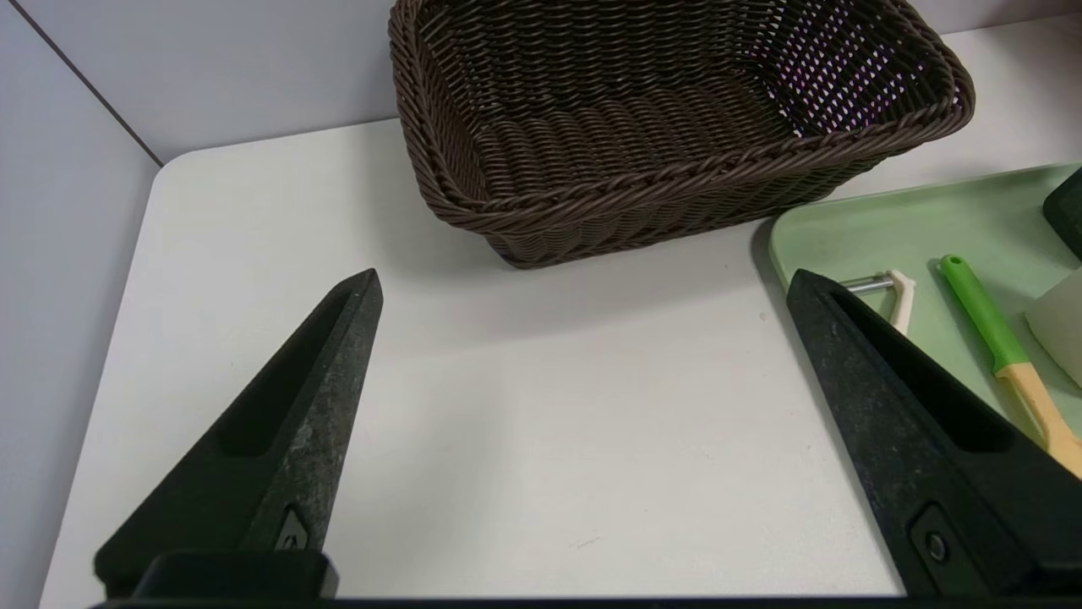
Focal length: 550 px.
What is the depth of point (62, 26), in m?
0.345
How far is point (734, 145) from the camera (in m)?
0.392
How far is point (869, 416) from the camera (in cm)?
9.0
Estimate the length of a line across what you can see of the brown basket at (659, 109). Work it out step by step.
Real size ≈ 28.2 cm
Edge pixels: (403, 134), (951, 134)
Apparent size = 951 − 403 = 548 px
